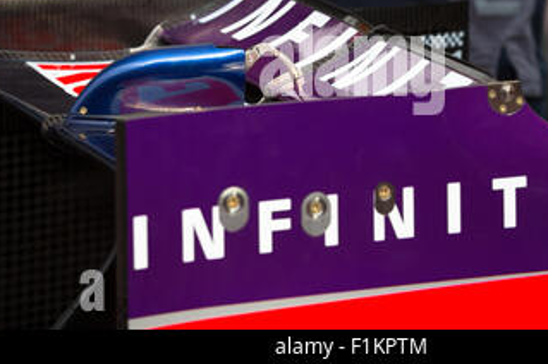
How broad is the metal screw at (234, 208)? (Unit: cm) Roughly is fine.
The metal screw at (234, 208): about 2 cm.
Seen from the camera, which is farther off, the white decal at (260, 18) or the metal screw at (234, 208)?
I think the white decal.
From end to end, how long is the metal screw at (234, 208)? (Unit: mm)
32 mm, roughly.
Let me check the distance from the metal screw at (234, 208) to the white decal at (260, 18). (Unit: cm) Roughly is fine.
Around 35 cm, point to point.
